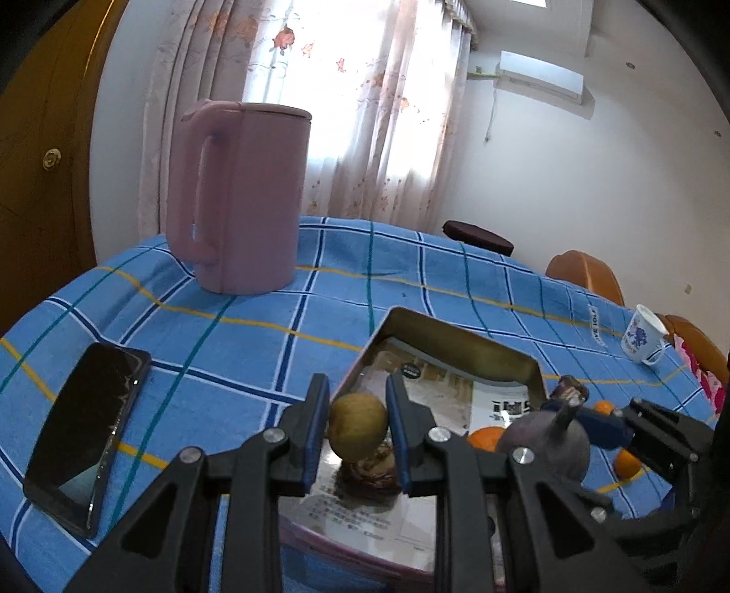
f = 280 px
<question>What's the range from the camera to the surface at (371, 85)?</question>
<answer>40.6 inches</answer>
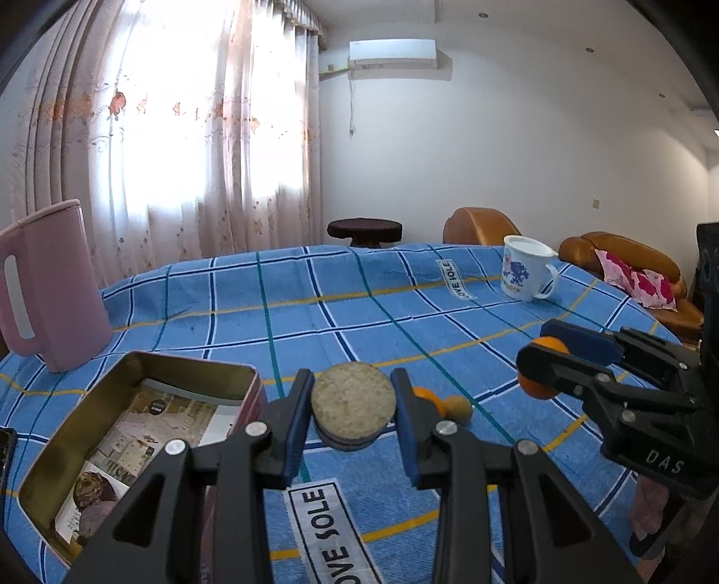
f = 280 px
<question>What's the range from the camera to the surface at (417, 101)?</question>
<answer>76.4 inches</answer>
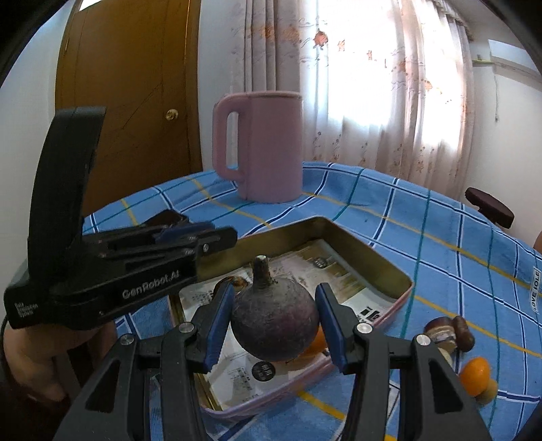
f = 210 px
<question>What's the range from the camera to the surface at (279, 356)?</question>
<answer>3.7 inches</answer>
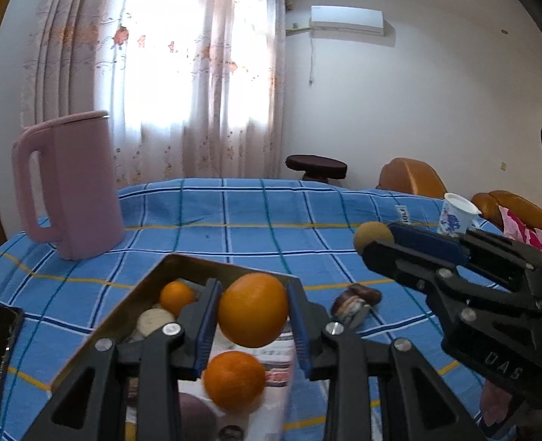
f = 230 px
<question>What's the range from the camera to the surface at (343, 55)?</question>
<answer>78.6 inches</answer>
